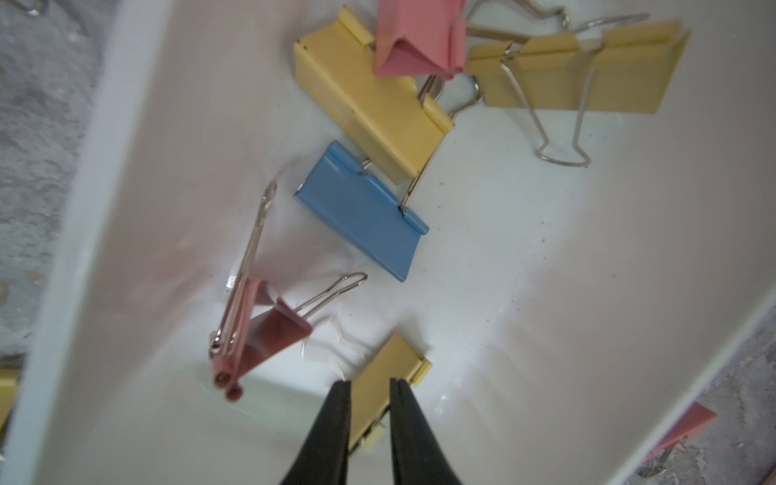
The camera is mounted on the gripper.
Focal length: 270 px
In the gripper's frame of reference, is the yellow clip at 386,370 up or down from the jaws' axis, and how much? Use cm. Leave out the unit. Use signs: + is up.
-2.4

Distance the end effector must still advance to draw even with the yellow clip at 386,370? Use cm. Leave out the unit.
2.9

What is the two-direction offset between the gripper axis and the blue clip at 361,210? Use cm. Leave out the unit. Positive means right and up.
-0.5, 5.1

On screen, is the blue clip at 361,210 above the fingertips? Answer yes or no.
yes

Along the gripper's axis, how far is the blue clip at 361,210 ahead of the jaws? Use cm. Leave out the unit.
3.3

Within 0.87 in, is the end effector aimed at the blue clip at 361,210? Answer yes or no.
no

